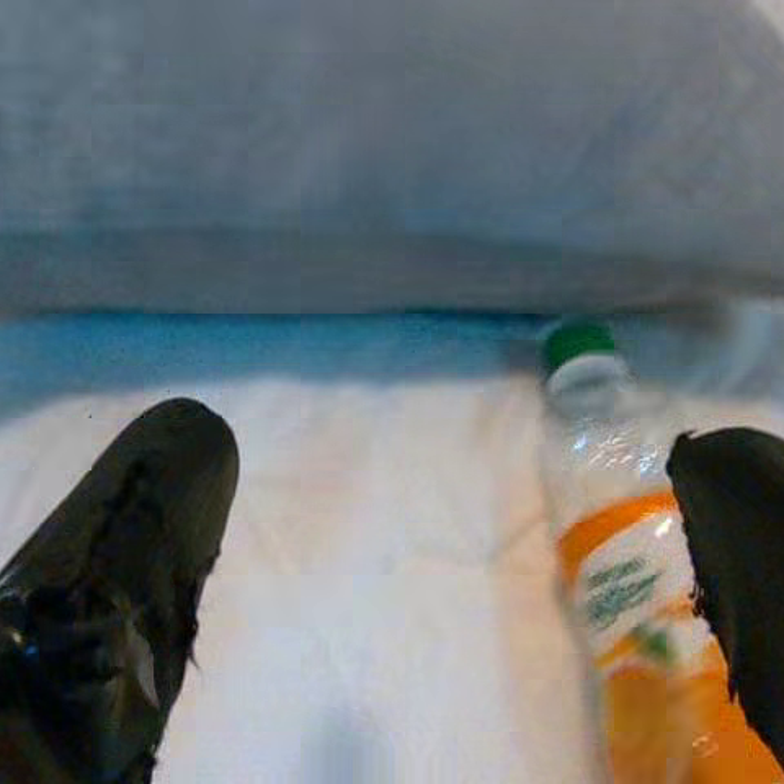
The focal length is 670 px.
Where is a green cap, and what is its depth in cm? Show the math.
Location: (577, 338)
Endpoints: (545, 353), (608, 331)
Apparent size = √((608 - 545)² + (353 - 331)²) = 67 px
Physical size ≈ 2.8 cm
Depth = focal length × physical size / apparent size = 670 × 2.8 / 67 = 28.0 cm
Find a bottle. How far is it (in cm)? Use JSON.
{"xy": [675, 727], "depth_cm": 17.0}
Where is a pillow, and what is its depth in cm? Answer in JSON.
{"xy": [203, 155], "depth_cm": 20.7}
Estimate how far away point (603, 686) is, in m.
0.19
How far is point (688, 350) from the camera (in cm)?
31.2
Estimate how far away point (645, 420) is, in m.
0.27
